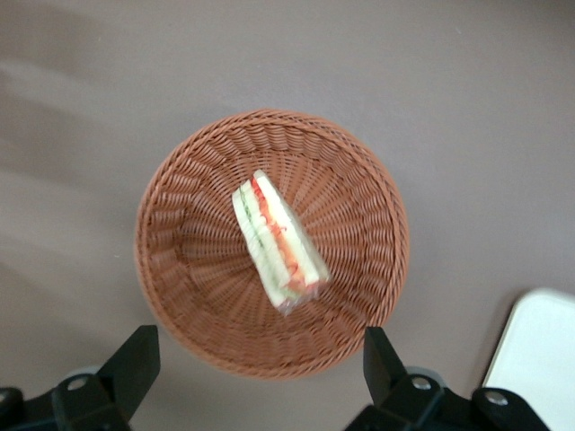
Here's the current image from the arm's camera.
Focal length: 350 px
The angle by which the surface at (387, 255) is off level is 63°.
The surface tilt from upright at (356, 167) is 22°.
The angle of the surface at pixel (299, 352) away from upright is 33°.
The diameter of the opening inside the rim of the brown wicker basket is 275 millimetres.
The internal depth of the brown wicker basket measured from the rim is 44 millimetres.
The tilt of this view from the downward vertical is 6°.
